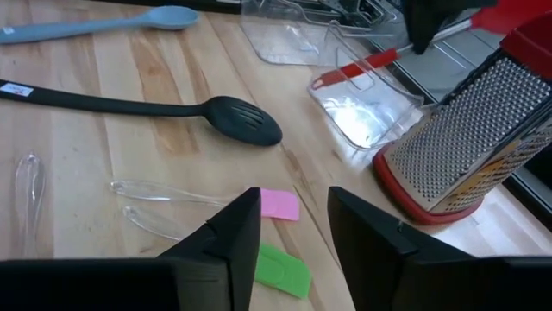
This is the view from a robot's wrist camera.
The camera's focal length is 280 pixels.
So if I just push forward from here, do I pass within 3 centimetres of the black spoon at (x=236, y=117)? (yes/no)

no

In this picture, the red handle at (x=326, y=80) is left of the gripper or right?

right

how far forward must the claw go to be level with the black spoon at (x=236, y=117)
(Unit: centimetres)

22.5 centimetres

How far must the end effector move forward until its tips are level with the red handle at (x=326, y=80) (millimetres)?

366 millimetres

